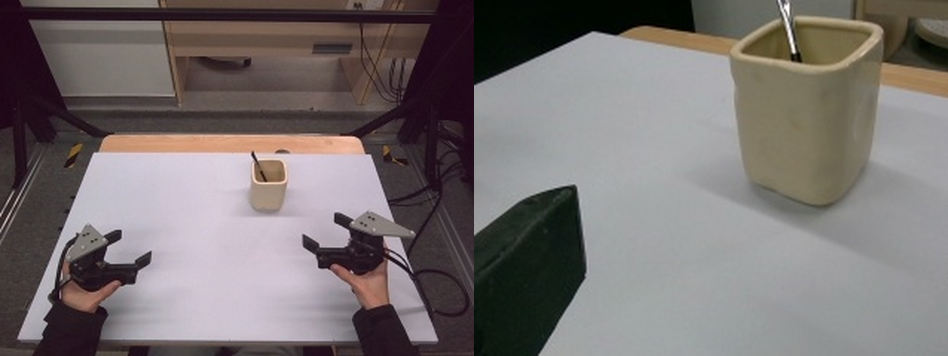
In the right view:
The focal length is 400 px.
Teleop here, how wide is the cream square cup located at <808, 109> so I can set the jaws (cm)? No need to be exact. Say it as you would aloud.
eleven centimetres

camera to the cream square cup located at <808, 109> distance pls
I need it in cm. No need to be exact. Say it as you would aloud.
twenty-three centimetres

